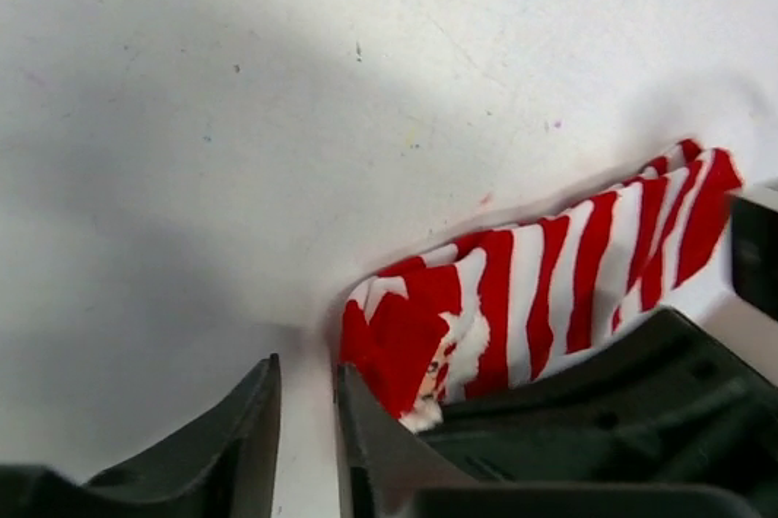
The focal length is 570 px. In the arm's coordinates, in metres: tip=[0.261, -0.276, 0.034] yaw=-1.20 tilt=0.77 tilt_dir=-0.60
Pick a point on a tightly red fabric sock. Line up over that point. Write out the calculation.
Tightly red fabric sock: pixel (464, 320)
Going straight down, the gripper lands at: (258, 335)
Offset right in the image ≈ 0.075 m
Offset up in the image ≈ -0.013 m, ignoring height (the point only appears above the landing spot because of the viewpoint)
Image right, in the arm's axes = (cos(yaw), sin(yaw)) = (cos(-1.20), sin(-1.20)) = (0.362, -0.932)
Image up, in the arm's axes = (-sin(yaw), cos(yaw)) = (0.932, 0.362)
Move = offset right * image right + offset up * image up = 0.075 * (0.362, -0.932) + (-0.013) * (0.932, 0.362) = (0.015, -0.075) m
New position = tip + move = (0.261, -0.276) + (0.015, -0.075) = (0.276, -0.351) m
Length of the move = sqrt(0.015^2 + (-0.075)^2) = 0.076 m
Already lined up (within 0.02 m)? 0.076 >= 0.02, so no
